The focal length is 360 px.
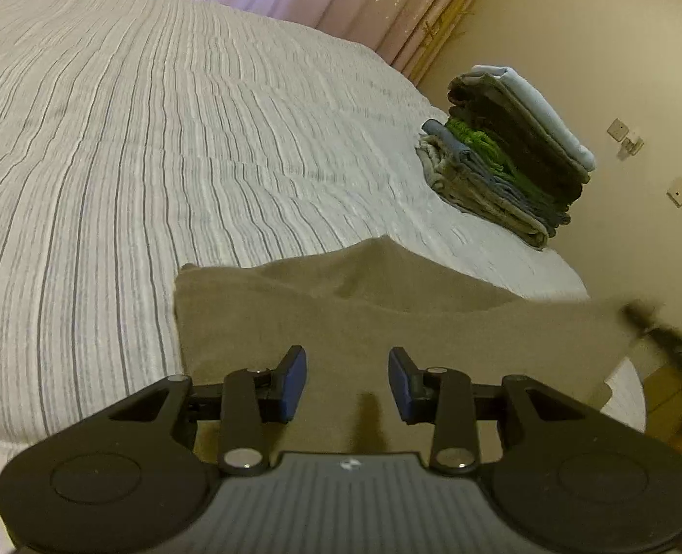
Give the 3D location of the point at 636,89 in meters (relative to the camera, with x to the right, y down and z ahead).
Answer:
(1.273, -0.810, 1.025)

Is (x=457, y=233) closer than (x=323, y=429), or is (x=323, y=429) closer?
(x=323, y=429)

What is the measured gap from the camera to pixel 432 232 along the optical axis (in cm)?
45.4

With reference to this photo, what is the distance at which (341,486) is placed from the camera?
55mm

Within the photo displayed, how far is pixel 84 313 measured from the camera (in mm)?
155

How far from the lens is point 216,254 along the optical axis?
0.243 m

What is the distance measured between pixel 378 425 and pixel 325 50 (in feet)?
3.192

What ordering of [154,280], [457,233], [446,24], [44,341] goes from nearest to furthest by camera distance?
[44,341] < [154,280] < [457,233] < [446,24]

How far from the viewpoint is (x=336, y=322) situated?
21.7 cm

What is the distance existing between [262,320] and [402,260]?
14.6cm

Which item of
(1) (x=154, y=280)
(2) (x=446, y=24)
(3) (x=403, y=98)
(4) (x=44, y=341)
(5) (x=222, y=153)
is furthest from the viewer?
(2) (x=446, y=24)

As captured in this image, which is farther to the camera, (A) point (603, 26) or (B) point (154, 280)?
(A) point (603, 26)

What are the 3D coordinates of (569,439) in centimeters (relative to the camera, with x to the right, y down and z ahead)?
(4.7, 3.4, 5.9)

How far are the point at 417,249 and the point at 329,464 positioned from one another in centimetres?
35.2

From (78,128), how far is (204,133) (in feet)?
0.446

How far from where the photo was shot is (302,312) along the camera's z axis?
212mm

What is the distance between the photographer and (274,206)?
1.045ft

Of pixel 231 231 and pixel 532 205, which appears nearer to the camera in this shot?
pixel 231 231

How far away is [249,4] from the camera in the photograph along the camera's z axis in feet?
4.086

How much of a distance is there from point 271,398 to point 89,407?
10.4cm

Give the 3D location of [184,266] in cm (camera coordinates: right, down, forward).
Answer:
(-9.7, -0.6, 21.4)

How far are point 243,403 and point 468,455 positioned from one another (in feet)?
0.174

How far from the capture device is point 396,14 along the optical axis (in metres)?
1.546
